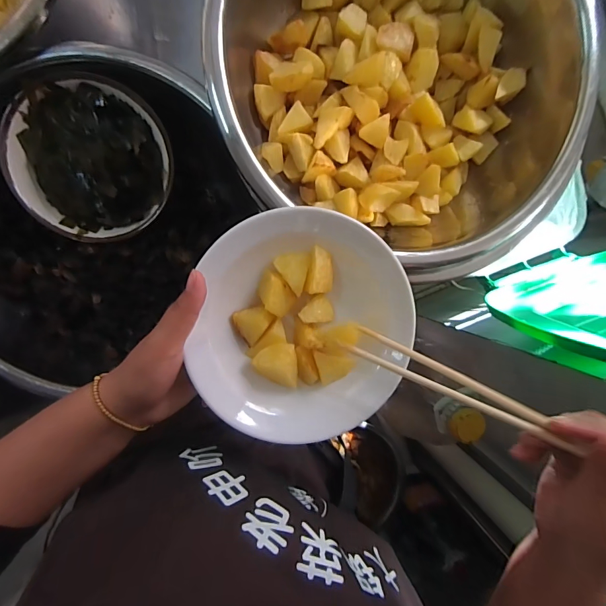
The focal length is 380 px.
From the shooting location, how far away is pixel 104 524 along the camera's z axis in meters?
0.22

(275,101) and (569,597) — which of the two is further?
(275,101)

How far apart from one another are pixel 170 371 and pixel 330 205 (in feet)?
0.92

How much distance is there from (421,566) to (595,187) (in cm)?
125.6

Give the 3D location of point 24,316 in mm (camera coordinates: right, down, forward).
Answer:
(-361, 18, 497)

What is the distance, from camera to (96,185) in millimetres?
438

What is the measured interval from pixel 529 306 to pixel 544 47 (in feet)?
1.66

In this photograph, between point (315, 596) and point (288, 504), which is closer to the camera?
point (315, 596)

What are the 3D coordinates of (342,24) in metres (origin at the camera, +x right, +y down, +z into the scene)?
(0.044, -0.306, 0.419)

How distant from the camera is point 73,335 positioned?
20.46 inches

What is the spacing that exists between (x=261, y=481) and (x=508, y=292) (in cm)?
75.8

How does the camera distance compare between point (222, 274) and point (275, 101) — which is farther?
point (275, 101)

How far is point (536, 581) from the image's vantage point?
28.5cm

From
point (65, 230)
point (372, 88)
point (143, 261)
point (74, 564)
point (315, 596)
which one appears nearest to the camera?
point (74, 564)

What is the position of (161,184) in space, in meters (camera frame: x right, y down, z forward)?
(-0.174, -0.145, 0.471)

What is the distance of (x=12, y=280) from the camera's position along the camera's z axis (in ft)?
1.60

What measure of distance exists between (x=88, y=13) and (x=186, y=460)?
0.59 metres

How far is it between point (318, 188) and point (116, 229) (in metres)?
0.26

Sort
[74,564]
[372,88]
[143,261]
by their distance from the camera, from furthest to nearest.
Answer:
[143,261]
[372,88]
[74,564]

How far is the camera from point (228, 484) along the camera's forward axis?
266mm

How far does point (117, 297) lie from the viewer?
0.52 meters

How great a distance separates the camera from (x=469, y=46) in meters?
0.44

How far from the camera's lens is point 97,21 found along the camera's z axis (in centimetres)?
51.4
